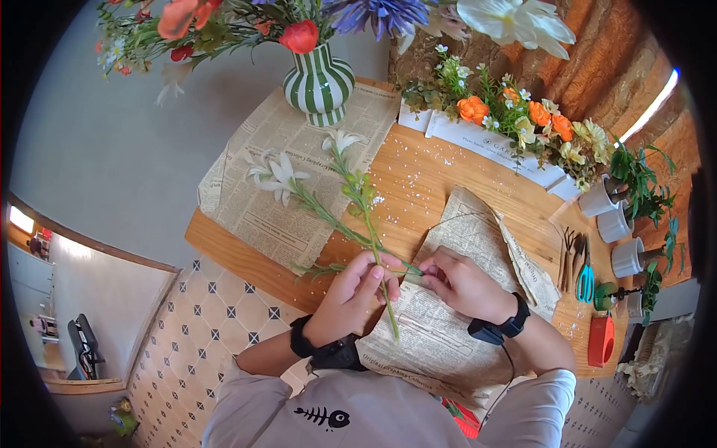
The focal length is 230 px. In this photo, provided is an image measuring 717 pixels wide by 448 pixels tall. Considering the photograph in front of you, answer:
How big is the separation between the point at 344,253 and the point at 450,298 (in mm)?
194

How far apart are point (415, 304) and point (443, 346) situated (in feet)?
0.323

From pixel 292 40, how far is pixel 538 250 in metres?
0.559

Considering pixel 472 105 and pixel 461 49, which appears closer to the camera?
pixel 472 105

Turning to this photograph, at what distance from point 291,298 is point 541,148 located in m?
0.571

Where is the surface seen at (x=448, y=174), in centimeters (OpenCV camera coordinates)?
(18.7, -10.8, 44.7)

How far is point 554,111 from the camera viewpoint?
28.8cm

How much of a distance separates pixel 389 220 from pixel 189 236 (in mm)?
461

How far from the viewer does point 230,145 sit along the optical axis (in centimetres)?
47.9

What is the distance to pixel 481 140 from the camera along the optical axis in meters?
0.421

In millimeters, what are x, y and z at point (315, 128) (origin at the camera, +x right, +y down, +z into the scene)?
(-102, -225, 493)

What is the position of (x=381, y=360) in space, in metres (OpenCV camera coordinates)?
(0.045, 0.269, 0.399)

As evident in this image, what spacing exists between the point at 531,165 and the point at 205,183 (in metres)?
0.759

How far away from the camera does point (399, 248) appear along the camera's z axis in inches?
16.06

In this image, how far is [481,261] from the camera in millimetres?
384

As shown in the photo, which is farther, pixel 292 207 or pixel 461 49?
pixel 461 49

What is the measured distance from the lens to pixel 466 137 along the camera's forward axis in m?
0.435

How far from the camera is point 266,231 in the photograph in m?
0.420

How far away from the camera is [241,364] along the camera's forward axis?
1.028ft

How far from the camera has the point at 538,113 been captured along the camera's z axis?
0.298 metres

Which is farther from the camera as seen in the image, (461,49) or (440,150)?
(461,49)
